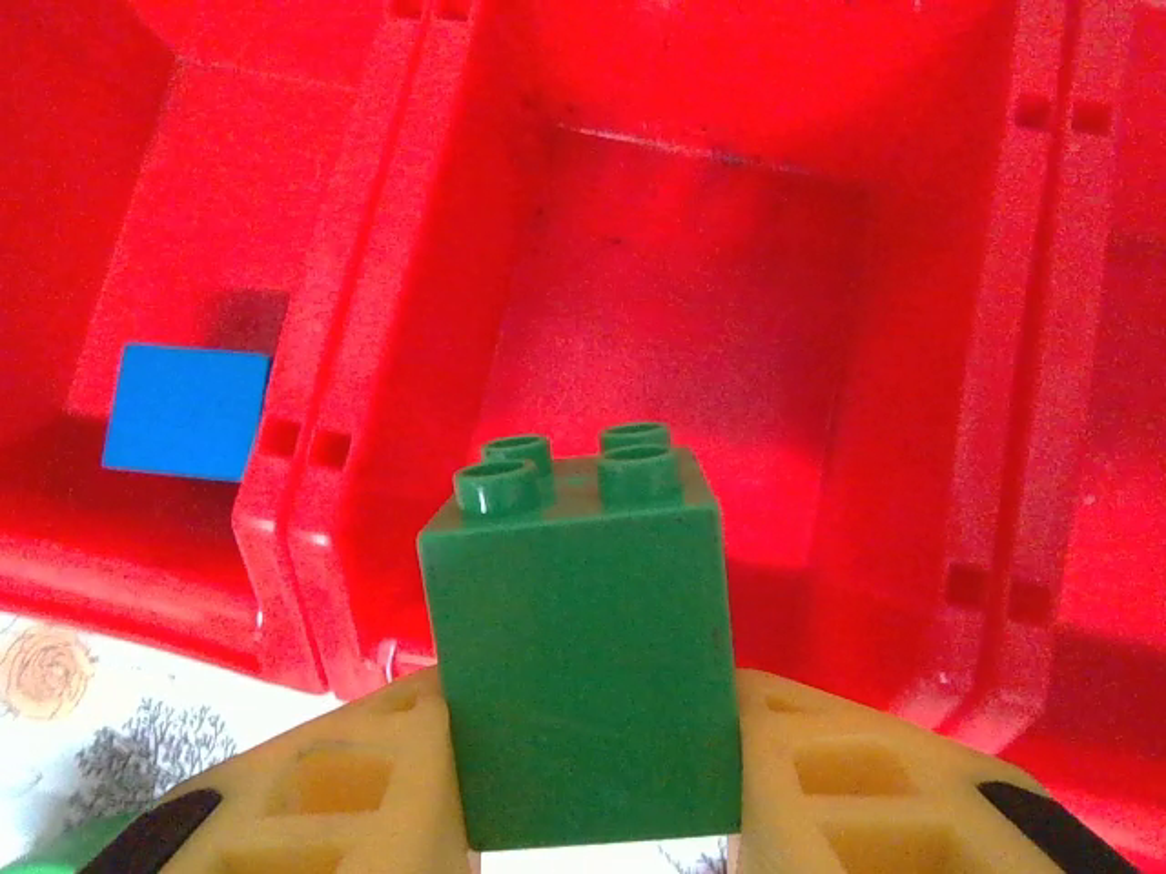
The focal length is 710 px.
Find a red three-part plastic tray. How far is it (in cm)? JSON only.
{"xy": [328, 547], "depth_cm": 12.5}
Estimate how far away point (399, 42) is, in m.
0.137
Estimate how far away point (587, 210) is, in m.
0.210
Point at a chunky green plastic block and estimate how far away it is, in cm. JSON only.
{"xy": [587, 647], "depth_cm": 7.3}
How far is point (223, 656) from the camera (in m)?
0.166
